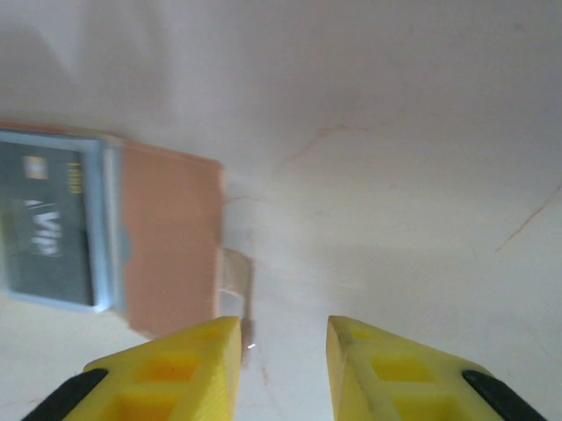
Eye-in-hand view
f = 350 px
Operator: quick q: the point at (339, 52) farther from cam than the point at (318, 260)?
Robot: No.
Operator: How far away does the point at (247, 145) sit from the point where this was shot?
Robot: 0.166 metres.
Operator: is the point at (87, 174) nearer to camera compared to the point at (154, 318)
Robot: Yes.
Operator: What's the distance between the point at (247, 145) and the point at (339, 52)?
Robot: Around 0.058 metres, point to point.
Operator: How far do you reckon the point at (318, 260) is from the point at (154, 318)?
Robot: About 0.099 metres apart.
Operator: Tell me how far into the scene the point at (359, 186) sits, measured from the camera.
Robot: Estimated at 0.165 metres.
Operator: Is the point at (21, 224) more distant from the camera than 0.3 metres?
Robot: No.
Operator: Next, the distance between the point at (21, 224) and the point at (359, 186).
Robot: My estimate is 0.175 metres.
